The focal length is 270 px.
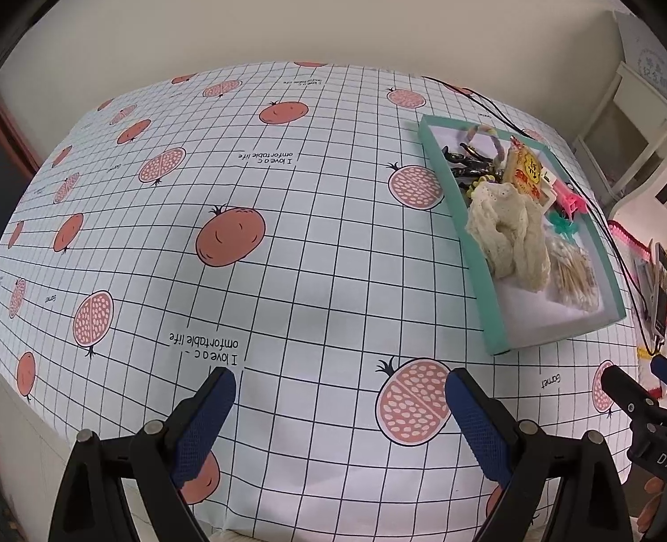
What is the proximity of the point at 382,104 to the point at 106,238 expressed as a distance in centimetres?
41.7

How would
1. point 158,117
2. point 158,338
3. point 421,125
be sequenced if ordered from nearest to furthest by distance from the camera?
point 158,338 < point 421,125 < point 158,117

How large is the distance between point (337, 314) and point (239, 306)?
8.0cm

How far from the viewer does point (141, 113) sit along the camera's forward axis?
0.379m

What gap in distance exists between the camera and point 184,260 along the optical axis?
23.2 centimetres

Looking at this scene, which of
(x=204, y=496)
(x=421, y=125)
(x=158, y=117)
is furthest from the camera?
(x=158, y=117)

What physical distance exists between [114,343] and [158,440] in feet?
0.682

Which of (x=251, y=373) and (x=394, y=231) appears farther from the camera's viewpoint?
(x=394, y=231)

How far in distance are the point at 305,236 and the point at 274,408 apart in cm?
14.7

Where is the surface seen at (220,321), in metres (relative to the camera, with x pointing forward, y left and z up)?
(0.208, 0.092, -0.039)

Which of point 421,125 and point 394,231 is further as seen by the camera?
point 421,125

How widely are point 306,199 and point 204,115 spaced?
0.863ft

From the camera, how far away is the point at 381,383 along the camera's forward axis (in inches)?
7.46

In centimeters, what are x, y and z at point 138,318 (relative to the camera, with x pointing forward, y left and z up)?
(20.6, 18.2, -4.0)

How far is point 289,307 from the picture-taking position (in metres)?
0.215

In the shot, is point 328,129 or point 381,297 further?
point 328,129

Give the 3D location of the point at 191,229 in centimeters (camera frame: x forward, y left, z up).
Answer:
(24.8, 14.2, 4.4)

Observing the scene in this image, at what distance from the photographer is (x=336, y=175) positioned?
280 mm

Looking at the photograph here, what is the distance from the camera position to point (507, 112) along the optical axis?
398 mm

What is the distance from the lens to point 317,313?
0.213 meters

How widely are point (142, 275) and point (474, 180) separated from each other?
367 mm

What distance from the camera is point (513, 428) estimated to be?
0.062 meters

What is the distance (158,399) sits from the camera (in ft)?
0.577
